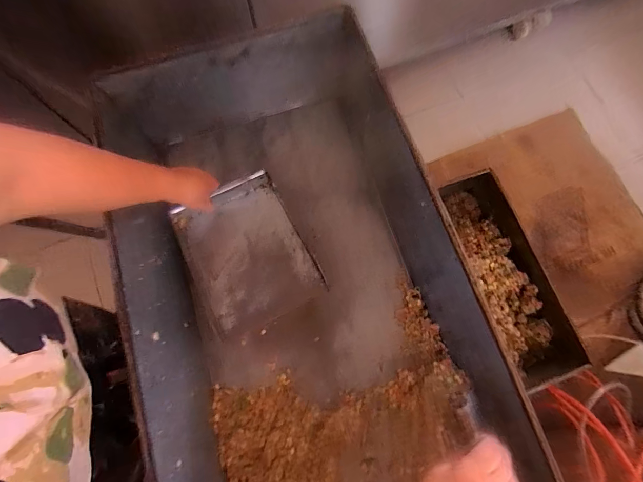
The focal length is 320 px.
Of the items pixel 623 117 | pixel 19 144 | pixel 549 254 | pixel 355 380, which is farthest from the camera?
pixel 623 117

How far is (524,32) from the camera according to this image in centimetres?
176.9

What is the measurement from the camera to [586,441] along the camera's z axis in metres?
0.618

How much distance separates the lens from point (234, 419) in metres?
0.542

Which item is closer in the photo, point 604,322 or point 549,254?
point 604,322

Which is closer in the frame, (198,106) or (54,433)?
(54,433)

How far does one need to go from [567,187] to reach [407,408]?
1369 millimetres

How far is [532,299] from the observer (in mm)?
673

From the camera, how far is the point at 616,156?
184.4 cm

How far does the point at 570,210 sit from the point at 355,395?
1.394m

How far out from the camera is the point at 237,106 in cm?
66.1

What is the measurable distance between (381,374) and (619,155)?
7.020ft

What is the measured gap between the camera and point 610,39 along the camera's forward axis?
1722 mm

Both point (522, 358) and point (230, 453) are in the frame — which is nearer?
point (230, 453)

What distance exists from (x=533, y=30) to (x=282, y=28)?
192.6cm

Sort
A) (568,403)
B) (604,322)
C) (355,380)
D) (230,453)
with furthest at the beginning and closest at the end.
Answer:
(604,322) > (568,403) > (355,380) > (230,453)

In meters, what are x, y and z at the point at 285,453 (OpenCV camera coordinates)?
(-0.057, 0.341, 0.522)

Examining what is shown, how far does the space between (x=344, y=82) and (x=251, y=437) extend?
680mm

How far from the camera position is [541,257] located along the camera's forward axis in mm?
1493

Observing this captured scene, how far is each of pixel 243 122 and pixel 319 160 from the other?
0.183 metres

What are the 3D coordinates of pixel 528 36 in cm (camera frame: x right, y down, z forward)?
(114.2, -113.0, 179.0)

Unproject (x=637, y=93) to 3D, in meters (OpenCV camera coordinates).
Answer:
(1.740, -0.814, 1.785)

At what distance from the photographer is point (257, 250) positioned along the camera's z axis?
65.3cm
